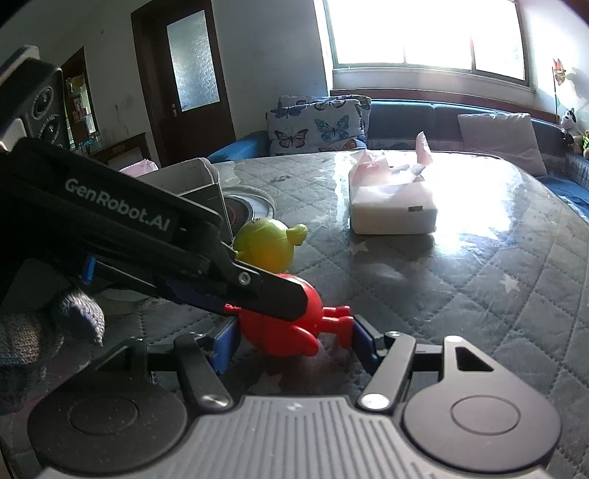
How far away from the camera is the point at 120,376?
57mm

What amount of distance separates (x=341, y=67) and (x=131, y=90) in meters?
2.017

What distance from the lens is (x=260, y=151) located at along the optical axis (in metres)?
1.589

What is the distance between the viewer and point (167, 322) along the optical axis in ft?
0.657

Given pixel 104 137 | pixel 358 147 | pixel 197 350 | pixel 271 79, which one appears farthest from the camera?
pixel 104 137

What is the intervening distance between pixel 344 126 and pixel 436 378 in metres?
1.599

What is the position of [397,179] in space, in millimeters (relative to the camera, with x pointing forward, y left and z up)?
(228, -93, 68)

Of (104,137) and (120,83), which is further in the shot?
(104,137)

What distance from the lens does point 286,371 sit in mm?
153

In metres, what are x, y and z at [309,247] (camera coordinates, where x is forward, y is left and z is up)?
(0.262, -0.015, 0.007)

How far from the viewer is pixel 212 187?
0.261 metres

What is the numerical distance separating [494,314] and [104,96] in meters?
3.270

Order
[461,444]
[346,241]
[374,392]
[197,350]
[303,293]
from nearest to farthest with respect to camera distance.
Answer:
[461,444] < [374,392] < [197,350] < [303,293] < [346,241]

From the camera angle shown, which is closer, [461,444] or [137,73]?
[461,444]

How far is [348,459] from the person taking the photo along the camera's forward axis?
0.037m

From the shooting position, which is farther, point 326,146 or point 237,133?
point 237,133

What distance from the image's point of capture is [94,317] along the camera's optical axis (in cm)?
9.1

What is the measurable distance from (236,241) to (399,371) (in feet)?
0.535

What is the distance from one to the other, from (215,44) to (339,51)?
1.189 meters

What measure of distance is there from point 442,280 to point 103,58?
3.295 meters

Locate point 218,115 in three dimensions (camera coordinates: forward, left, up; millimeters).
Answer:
(2112, 669, 1217)

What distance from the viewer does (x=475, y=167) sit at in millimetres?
412

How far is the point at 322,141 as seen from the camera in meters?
1.516
